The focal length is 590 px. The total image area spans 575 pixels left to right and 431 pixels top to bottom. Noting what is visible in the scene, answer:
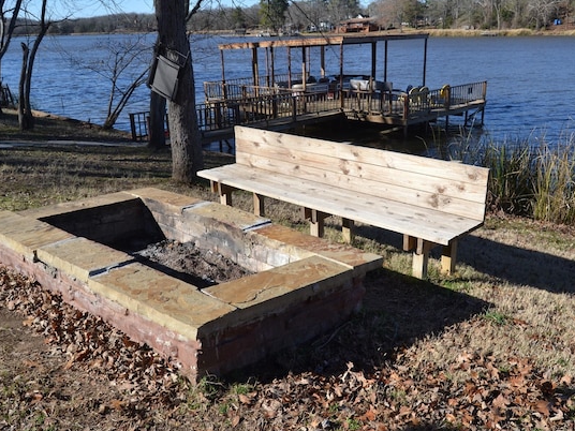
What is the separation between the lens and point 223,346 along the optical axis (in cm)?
338

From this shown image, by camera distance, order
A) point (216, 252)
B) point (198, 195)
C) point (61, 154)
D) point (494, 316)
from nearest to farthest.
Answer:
1. point (494, 316)
2. point (216, 252)
3. point (198, 195)
4. point (61, 154)

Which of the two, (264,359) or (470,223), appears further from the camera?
(470,223)

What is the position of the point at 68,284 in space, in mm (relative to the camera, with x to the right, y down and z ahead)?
(-1587, 501, 4348)

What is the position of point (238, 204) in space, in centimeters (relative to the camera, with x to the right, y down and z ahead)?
(-65, -15, 795)

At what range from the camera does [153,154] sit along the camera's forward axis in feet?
40.3

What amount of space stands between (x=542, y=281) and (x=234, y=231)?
2.96 m

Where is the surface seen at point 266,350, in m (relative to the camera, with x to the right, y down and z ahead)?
(-0.13, 0.82, 3.63)

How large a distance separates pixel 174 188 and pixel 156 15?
7.75ft

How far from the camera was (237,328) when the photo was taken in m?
3.41

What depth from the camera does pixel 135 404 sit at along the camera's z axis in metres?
3.20

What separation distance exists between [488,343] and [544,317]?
870 mm

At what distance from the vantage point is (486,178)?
474cm

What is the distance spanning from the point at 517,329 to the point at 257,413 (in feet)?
6.79

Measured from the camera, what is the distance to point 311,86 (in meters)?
24.1

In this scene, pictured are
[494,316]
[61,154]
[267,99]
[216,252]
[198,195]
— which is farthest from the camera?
[267,99]

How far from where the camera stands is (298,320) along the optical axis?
12.4 ft

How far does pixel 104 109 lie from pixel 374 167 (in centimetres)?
2536

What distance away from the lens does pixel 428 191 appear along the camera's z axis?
5274mm

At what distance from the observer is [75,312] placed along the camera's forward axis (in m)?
4.26

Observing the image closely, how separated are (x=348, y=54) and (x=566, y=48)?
23918 mm

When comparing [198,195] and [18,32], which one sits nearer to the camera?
[198,195]

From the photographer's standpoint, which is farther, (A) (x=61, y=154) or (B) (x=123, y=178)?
(A) (x=61, y=154)
